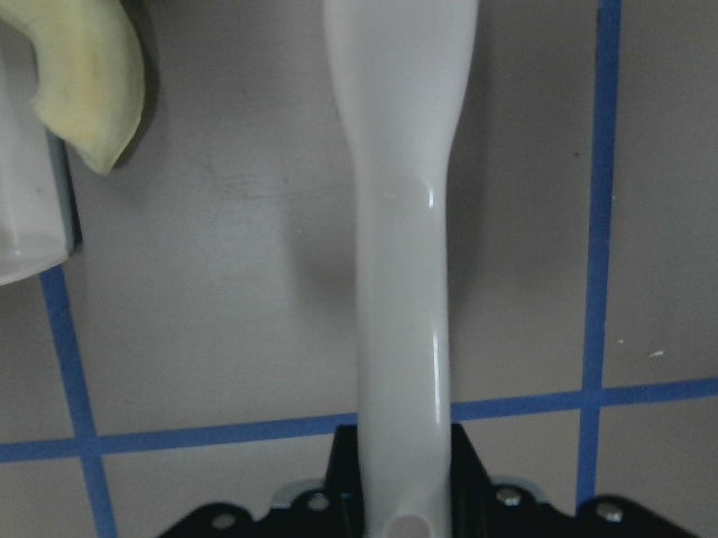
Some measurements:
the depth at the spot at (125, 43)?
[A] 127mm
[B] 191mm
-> B
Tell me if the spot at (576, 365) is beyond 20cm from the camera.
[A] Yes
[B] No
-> A
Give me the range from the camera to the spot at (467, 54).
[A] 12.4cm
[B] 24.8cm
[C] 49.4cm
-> A
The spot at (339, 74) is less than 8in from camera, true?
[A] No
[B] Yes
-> B
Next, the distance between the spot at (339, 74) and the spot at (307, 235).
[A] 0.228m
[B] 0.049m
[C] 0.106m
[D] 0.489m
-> C
